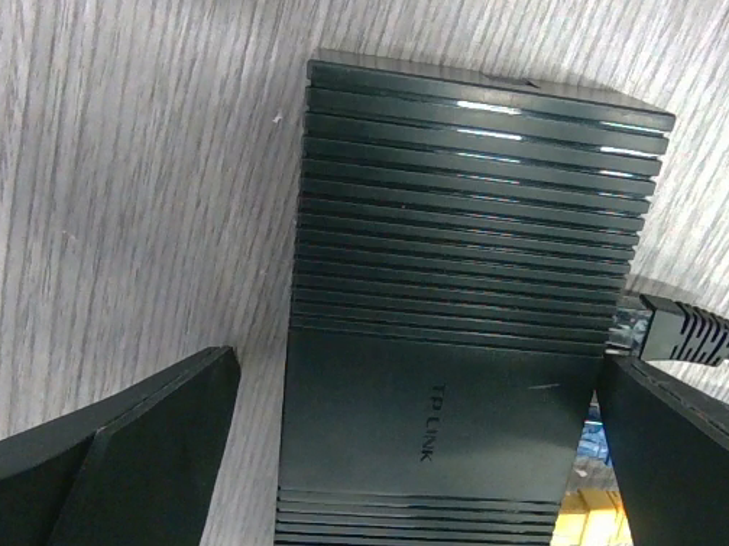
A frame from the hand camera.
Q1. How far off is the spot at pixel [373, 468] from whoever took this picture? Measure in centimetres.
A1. Approximately 13.9 cm

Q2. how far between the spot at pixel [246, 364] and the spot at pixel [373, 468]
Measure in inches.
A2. Approximately 1.6 in

